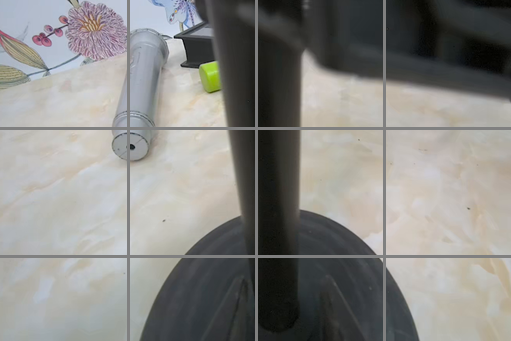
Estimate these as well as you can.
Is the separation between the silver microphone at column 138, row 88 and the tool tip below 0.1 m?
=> no
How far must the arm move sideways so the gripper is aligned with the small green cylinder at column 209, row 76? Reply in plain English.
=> The side offset from the fingertips to the small green cylinder at column 209, row 76 works out to 0.083 m left.
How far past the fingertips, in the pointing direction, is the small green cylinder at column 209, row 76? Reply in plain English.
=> Depth-wise, along the approach, the small green cylinder at column 209, row 76 lies in front of the fingers by 0.230 m.
